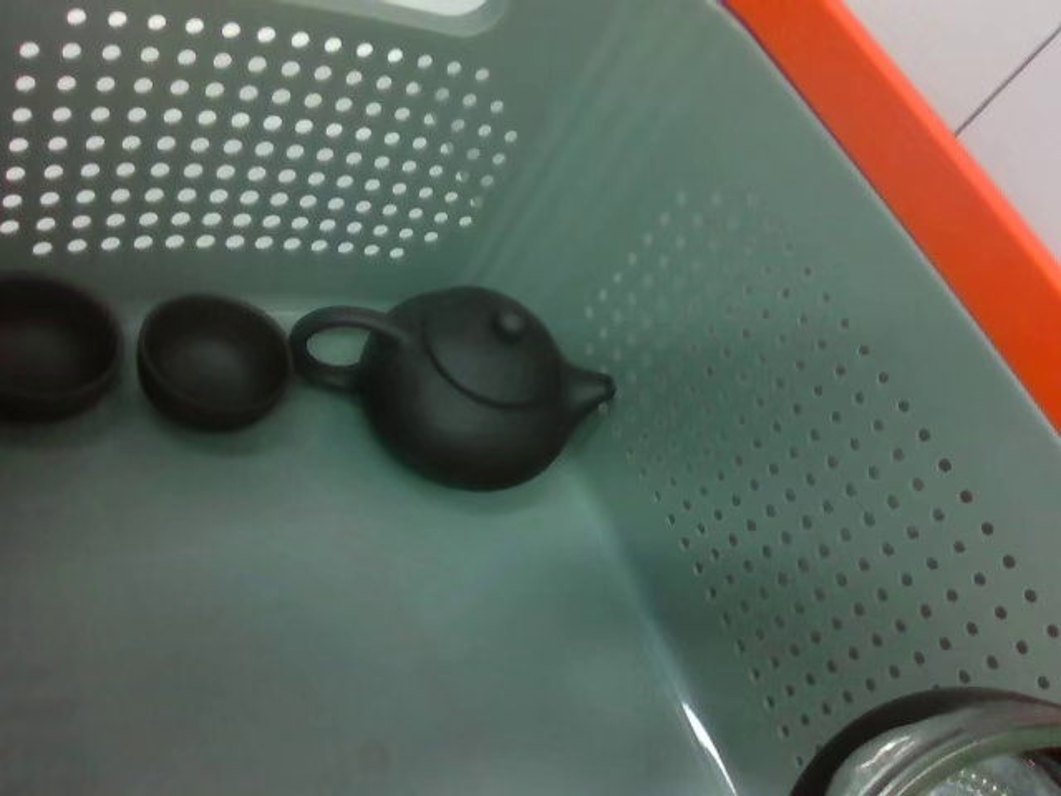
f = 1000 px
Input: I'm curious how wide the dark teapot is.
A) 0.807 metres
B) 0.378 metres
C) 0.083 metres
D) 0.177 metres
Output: C
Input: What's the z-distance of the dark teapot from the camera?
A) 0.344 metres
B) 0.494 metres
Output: A
